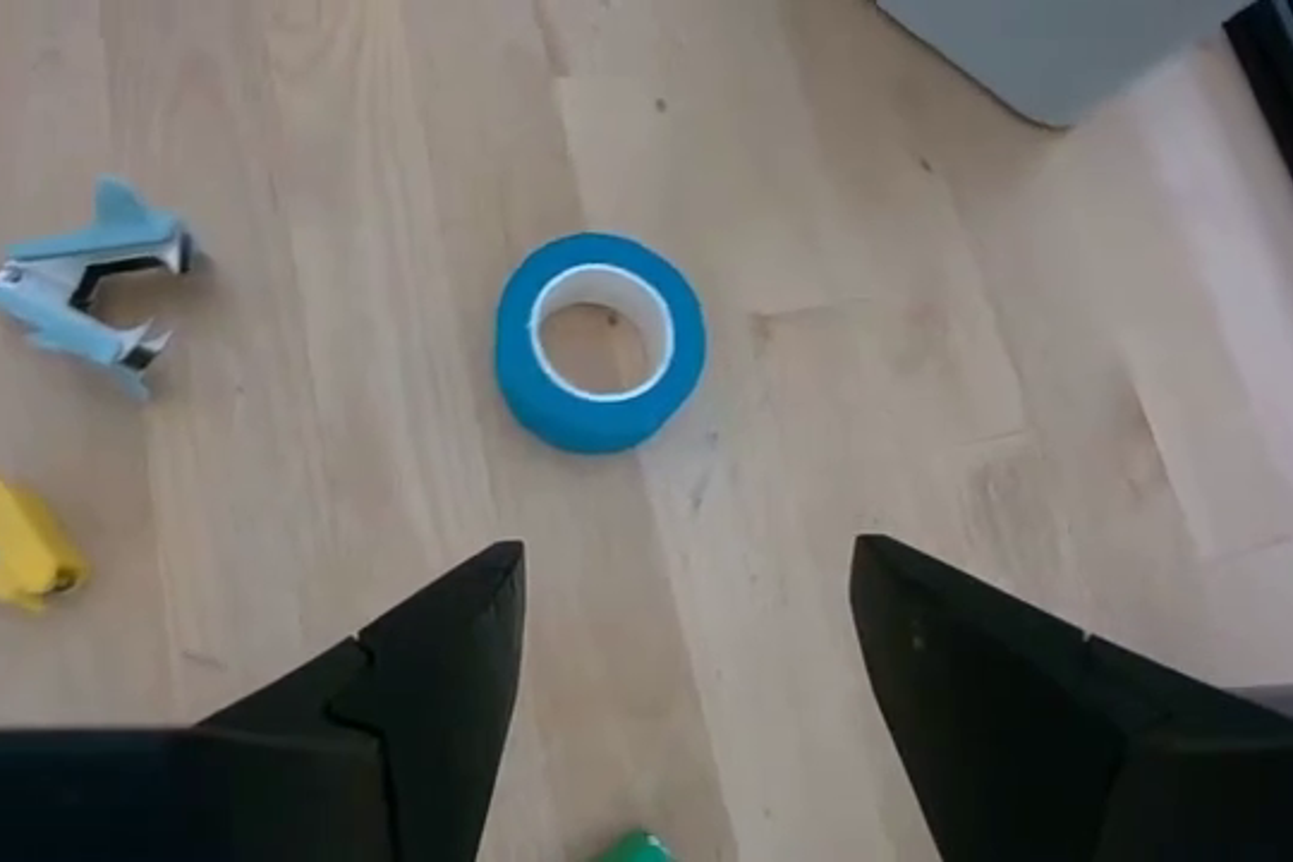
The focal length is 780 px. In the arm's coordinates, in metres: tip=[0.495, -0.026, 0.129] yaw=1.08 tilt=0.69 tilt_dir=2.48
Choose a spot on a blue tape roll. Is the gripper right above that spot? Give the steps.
Blue tape roll: at (595, 266)
Going straight down, the gripper lands at: (587, 633)
Gap right in the image ≈ -0.002 m
Gap up in the image ≈ 0.103 m
Image right, in the arm's axes = (cos(yaw), sin(yaw)) = (cos(1.08), sin(1.08)) = (0.471, 0.882)
Image up, in the arm's axes = (-sin(yaw), cos(yaw)) = (-0.882, 0.471)
Move = gap right × image right + gap up × image up = -0.002 × (0.471, 0.882) + 0.103 × (-0.882, 0.471) = (-0.092, 0.047) m
Target = tip + move = (0.495, -0.026) + (-0.092, 0.047) = (0.403, 0.021) m
Length of the move = √((-0.092)² + 0.047²) = 0.103 m
Lined up (within 0.02 m)? 0.103 ≥ 0.02, so no
